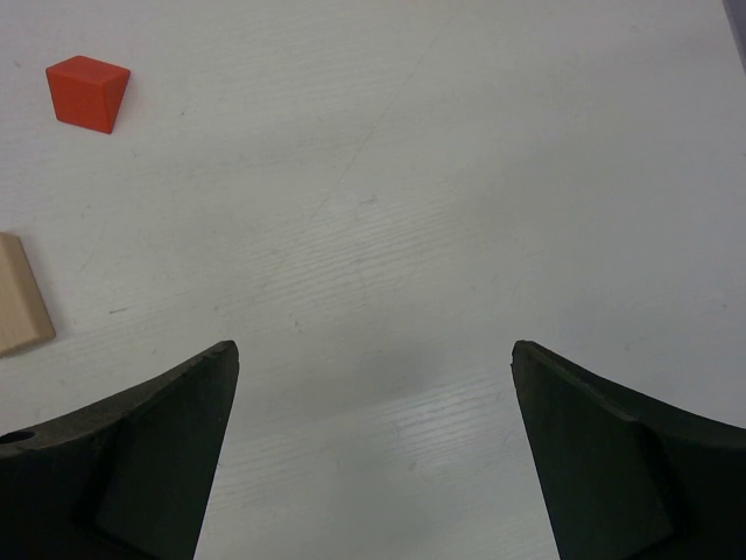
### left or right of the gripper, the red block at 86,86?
Left.

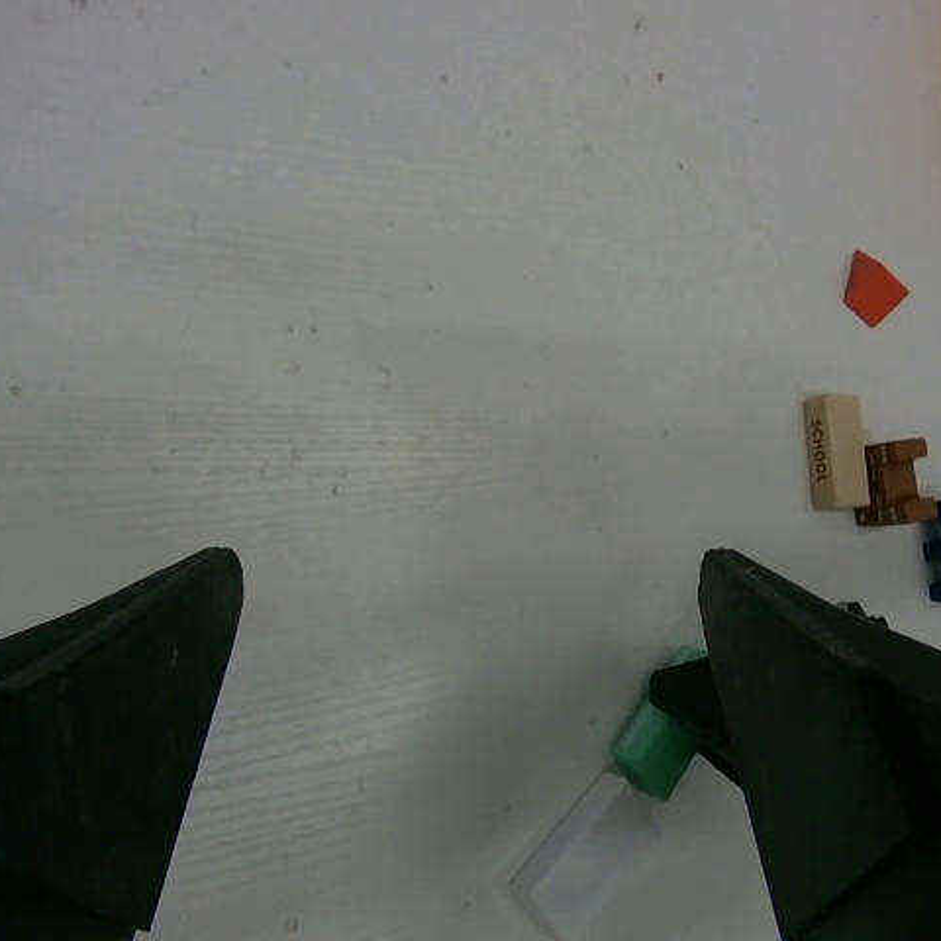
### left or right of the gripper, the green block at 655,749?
Right.

